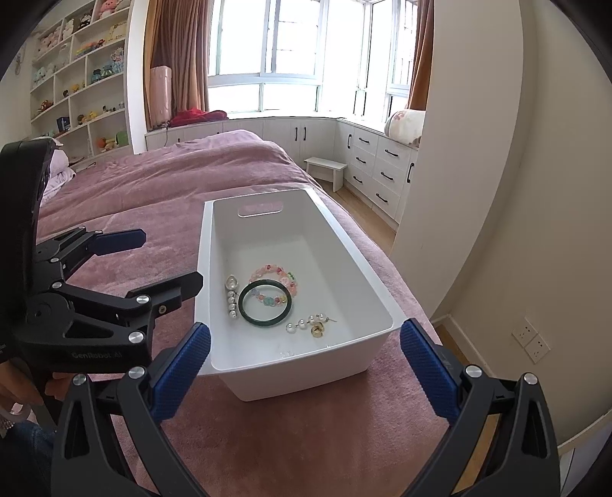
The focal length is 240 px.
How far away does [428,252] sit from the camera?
858 millimetres

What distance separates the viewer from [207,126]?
1641 mm

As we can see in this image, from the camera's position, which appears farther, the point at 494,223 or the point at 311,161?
the point at 311,161

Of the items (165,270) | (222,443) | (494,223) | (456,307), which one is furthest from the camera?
(456,307)

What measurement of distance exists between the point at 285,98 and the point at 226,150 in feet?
6.51

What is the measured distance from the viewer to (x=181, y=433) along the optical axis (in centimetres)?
16.5

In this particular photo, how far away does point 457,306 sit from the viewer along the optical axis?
0.86 meters

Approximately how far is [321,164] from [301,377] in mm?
1987

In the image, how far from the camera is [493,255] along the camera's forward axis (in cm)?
66.5

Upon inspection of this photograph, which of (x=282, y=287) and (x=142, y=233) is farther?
(x=282, y=287)

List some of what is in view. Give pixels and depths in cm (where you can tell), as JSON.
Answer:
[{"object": "gold charm", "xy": [318, 331], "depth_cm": 29.3}, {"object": "white bin", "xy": [377, 302], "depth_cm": 21.8}, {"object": "pastel bead bracelet", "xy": [274, 276]}, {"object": "pearl strand", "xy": [231, 296]}, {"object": "dark green bangle", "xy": [265, 303]}]

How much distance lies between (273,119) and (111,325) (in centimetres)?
212.2

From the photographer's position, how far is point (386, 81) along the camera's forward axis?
1882 millimetres

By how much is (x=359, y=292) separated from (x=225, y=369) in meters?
0.16

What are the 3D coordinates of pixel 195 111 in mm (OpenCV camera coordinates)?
(-1005, -1311, 1677)

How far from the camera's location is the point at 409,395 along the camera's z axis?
214 mm

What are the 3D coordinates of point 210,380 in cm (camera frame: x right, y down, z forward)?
(-10.9, 14.3, 22.5)

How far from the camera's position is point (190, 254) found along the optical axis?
1.286 ft
